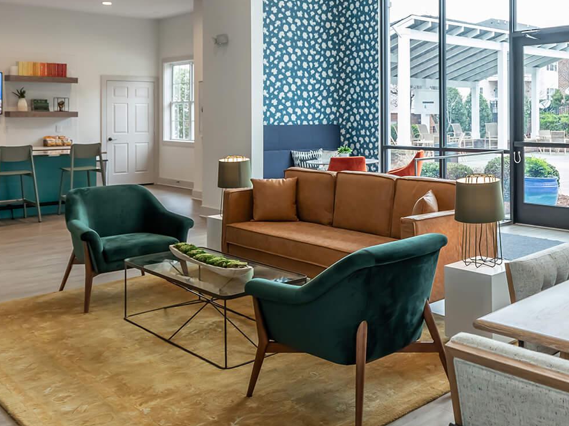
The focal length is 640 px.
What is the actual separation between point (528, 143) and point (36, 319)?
505 cm

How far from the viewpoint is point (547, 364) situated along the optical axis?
4.43 feet

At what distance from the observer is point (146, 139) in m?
12.7

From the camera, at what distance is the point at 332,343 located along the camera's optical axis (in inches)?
110

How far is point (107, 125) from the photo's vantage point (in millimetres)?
12049

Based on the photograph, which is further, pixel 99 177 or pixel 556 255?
pixel 99 177

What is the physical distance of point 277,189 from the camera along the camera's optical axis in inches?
218

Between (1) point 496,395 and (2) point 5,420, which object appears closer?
(1) point 496,395

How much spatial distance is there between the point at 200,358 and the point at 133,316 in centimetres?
98

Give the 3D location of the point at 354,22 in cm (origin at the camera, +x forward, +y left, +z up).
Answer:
(841, -96, 261)

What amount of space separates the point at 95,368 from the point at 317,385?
1223 millimetres

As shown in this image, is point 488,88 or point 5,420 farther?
point 488,88

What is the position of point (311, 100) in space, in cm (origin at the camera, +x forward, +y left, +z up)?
(818, -37, 147)

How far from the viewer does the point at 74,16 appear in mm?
11432

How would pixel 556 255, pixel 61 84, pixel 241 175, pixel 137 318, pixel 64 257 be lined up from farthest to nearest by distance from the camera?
pixel 61 84
pixel 64 257
pixel 241 175
pixel 137 318
pixel 556 255

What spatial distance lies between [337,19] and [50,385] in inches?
244

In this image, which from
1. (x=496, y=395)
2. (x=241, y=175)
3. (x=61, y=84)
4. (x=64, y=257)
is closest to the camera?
(x=496, y=395)

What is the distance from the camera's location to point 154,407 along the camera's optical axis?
10.6 feet

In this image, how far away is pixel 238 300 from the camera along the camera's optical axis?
5.01m

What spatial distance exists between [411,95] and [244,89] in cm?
218

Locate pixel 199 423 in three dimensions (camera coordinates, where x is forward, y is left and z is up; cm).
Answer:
(302, 34, -89)

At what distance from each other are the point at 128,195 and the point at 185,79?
7285 mm

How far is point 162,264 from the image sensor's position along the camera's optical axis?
13.9ft
